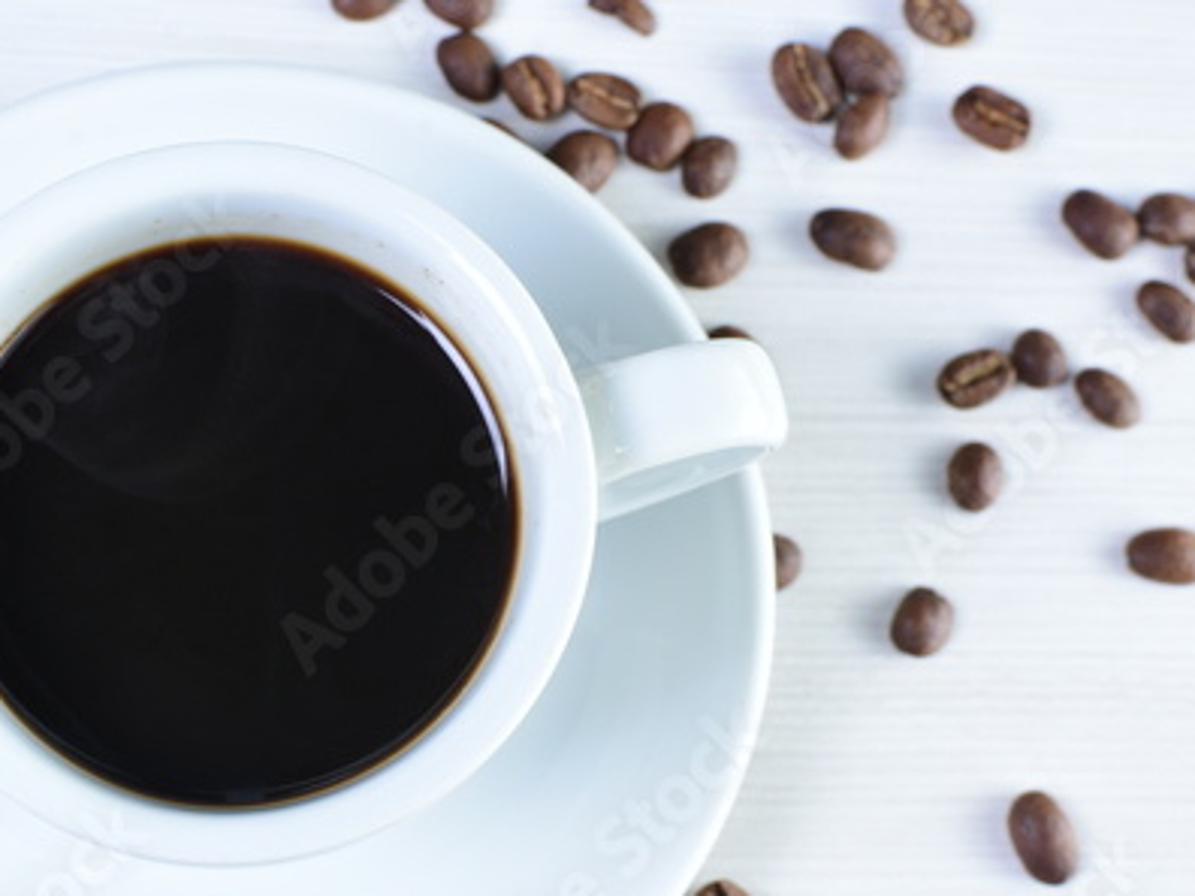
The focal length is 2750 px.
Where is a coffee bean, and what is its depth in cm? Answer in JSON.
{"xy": [1042, 837], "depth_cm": 39.0}
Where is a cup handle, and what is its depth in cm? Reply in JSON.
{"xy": [680, 420], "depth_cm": 30.6}
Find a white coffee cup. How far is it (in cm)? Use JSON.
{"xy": [448, 279], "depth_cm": 31.7}
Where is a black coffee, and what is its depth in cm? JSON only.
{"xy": [230, 523], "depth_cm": 32.6}
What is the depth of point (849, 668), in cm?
39.2
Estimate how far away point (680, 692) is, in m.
0.351
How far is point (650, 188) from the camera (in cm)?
39.4
